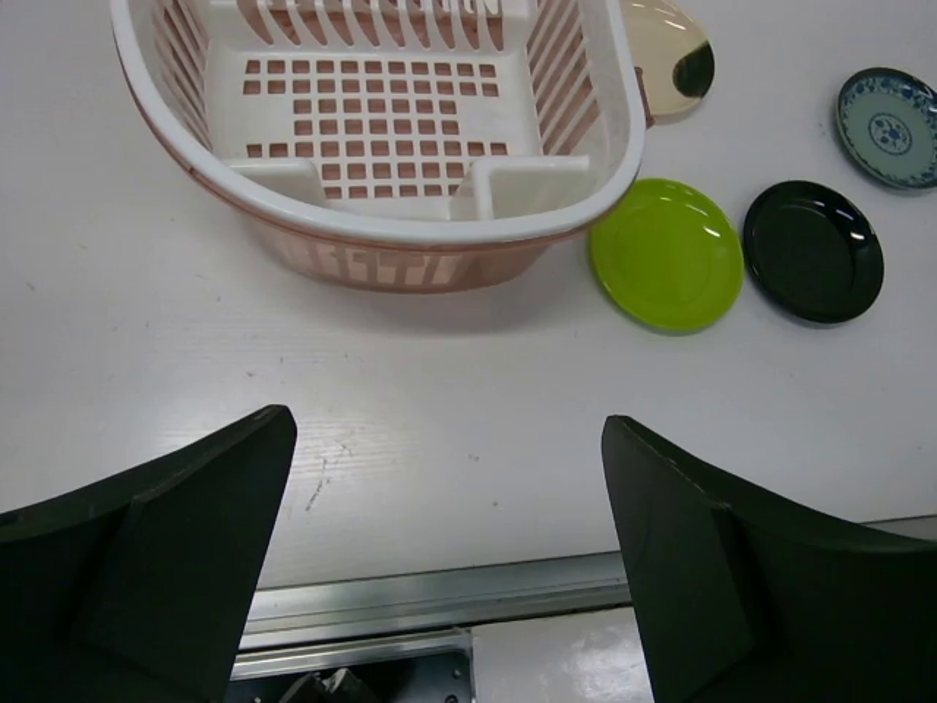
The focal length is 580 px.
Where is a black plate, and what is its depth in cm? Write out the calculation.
Location: (814, 259)
Endpoints: (759, 198), (868, 308)
Size in pixels = √((868 − 759)² + (308 − 198)²) = 155 px
Actual size ≈ 14.8 cm
Depth = focal length × actual size ÷ size in pixels = 580 × 14.8 ÷ 155 = 55.4 cm
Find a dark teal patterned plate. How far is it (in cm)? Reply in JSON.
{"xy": [886, 110], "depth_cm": 63.3}
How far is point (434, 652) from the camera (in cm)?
41.9
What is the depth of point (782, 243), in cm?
56.0
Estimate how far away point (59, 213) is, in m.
0.46
